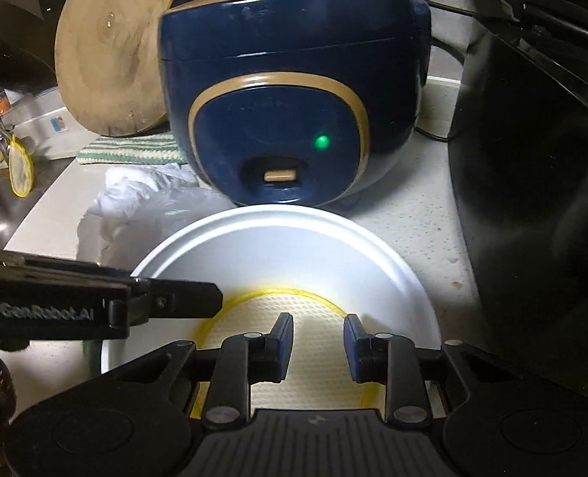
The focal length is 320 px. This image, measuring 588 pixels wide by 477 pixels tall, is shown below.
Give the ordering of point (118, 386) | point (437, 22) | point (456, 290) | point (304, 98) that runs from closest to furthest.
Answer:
1. point (118, 386)
2. point (304, 98)
3. point (456, 290)
4. point (437, 22)

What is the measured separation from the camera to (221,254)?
166 millimetres

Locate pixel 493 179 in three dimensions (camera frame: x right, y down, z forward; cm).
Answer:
(11.6, -3.6, 16.0)

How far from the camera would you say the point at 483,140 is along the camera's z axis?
0.578ft

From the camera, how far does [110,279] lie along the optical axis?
10.6 cm

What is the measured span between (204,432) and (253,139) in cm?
16.3

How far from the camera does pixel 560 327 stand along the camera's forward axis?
95 millimetres

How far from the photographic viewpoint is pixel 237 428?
0.176ft

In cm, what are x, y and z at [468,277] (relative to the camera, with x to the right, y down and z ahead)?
(13.2, 2.9, 21.6)

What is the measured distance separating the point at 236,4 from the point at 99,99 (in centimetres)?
37.6

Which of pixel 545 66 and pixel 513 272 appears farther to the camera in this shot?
pixel 513 272

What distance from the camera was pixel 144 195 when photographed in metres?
0.249

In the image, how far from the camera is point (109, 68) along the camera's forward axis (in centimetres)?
35.3

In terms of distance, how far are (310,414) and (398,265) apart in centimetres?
8.9

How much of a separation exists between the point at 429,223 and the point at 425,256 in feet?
0.121

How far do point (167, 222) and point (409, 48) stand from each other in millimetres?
195

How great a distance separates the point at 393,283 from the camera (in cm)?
13.4

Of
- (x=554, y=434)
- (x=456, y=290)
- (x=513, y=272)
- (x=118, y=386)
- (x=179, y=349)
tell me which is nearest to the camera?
(x=554, y=434)

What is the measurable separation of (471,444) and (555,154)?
11.6 cm

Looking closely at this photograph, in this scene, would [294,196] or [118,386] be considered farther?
[294,196]

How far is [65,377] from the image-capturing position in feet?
0.631

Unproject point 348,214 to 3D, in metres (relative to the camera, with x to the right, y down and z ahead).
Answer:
(0.047, -0.020, 0.273)

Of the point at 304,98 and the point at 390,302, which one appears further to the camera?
the point at 304,98
